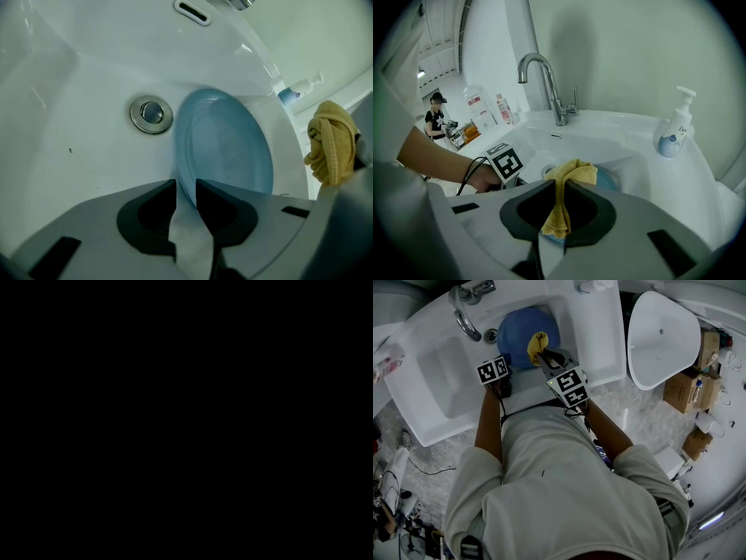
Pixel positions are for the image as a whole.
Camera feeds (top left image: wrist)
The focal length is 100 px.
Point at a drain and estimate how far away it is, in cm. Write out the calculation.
Position in the image: (150, 113)
Edge pixels: (130, 114), (172, 114)
Size in pixels = 172 - 130 = 42 px
Real size ≈ 6.0 cm
Distance = focal length * real size / size in pixels = 100 * 6.0 / 42 = 14.3 cm
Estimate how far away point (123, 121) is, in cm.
11.2
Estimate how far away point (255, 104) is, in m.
0.24
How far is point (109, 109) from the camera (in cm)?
10.6
